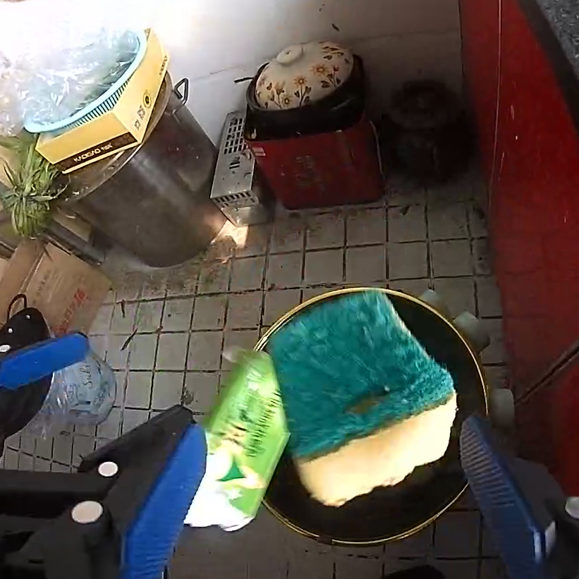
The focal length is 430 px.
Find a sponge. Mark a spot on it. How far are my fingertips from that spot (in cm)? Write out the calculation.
Where the fingertips would meet: at (341, 433), depth ≈ 12.9 cm
Sponge: at (367, 401), depth ≈ 16.3 cm
Forward = object depth - fingertip depth = 16.3 - 12.9 = 3.4 cm
Right of the fingertips ≈ 1.0 cm
Down from the fingertips ≈ -0.3 cm
Distance = sqrt(forward^2 + right^2 + down^2) = sqrt(3.4^2 + 1.0^2 + (-0.3)^2) = 3.6 cm
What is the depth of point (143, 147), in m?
0.792
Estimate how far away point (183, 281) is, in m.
1.107
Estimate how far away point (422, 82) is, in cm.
88.7
